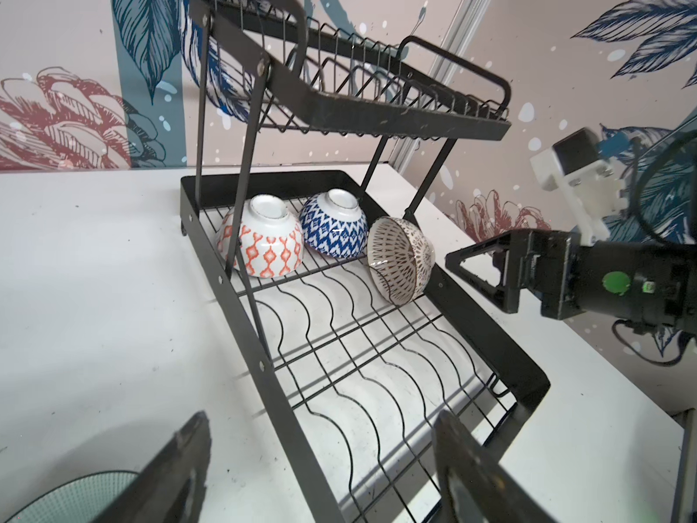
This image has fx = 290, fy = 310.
(1) Would the gripper have to move left or right to meet the brown-patterned bowl at (398, 258)?
Solution: Right
(2) What planar move lines the claw up with the teal bowl at (79, 498), no forward motion?
Solution: Left: 13.5 centimeters, then down: 10.0 centimeters
(3) What is the projected distance from the fingertips to the brown-patterned bowl at (398, 258) along the approach direction?
Solution: 29.6 centimeters
